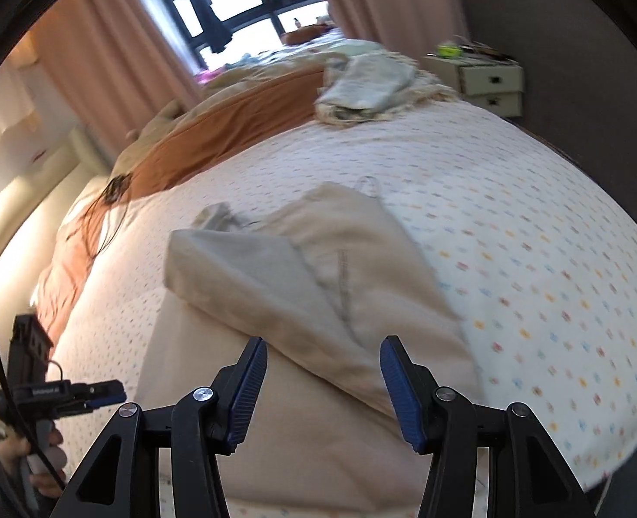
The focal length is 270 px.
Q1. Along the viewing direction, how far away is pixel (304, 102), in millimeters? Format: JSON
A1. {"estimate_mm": 734}

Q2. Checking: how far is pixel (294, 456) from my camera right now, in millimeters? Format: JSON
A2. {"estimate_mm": 137}

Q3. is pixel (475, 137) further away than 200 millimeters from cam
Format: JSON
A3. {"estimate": true}

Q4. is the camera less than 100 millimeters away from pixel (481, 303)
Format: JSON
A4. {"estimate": false}

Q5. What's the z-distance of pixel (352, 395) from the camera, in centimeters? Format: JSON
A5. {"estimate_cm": 15.6}

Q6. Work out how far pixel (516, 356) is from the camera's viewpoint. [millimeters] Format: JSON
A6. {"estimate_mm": 152}

